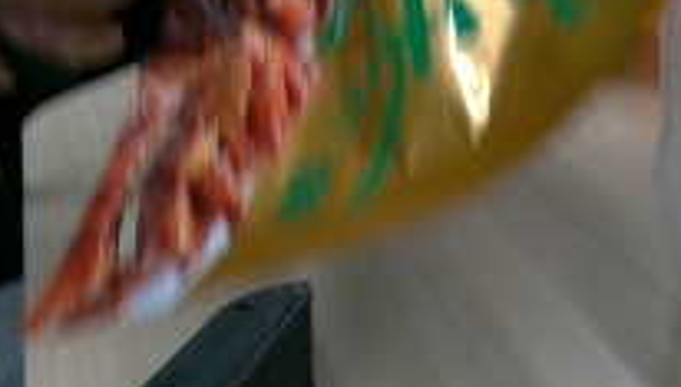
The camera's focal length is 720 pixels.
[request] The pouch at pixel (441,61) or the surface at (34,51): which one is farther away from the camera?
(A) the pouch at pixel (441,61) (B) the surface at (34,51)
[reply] (B)
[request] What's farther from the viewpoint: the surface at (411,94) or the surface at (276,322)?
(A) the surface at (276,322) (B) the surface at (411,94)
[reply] (B)
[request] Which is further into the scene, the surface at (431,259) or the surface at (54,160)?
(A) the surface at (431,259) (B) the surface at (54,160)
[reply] (B)
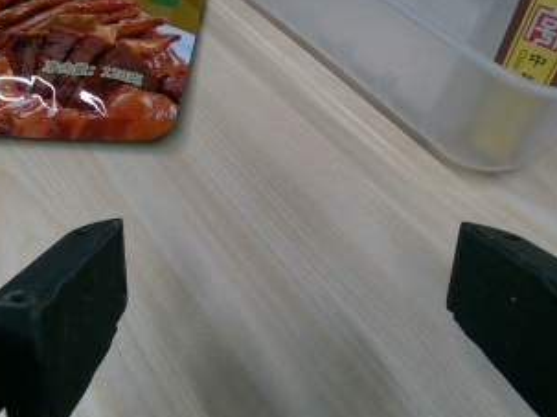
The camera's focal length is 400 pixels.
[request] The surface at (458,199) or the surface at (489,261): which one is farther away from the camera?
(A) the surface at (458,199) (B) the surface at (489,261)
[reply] (A)
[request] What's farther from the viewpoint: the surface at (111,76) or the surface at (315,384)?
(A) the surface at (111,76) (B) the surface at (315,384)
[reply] (A)
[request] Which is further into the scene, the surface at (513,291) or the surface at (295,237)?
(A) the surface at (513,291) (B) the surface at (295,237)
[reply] (B)
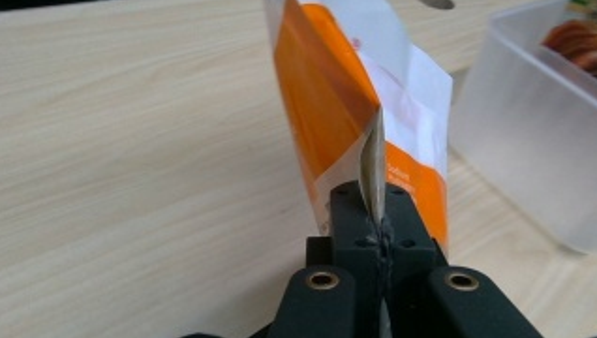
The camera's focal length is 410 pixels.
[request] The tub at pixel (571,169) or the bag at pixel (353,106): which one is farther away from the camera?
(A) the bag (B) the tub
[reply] (B)
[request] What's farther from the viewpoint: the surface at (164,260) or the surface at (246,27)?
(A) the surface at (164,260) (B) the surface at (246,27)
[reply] (B)
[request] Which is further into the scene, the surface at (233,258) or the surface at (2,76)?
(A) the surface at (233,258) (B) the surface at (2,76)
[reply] (B)
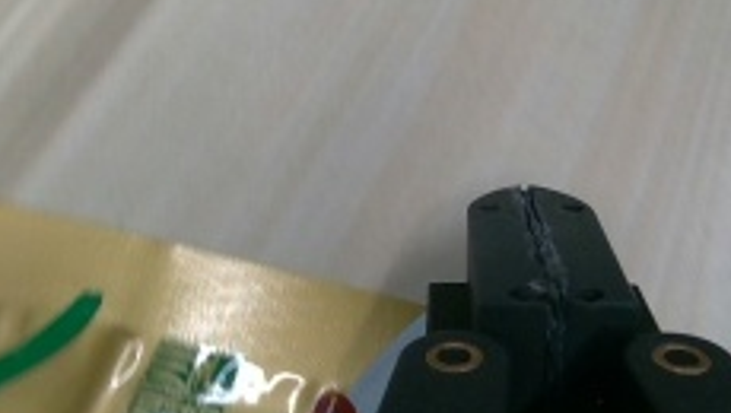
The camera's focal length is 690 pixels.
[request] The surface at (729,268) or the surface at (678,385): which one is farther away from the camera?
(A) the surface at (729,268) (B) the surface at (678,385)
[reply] (A)
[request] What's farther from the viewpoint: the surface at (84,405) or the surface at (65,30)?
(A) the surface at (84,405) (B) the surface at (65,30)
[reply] (B)
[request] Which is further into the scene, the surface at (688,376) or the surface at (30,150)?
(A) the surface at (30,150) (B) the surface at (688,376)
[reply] (A)
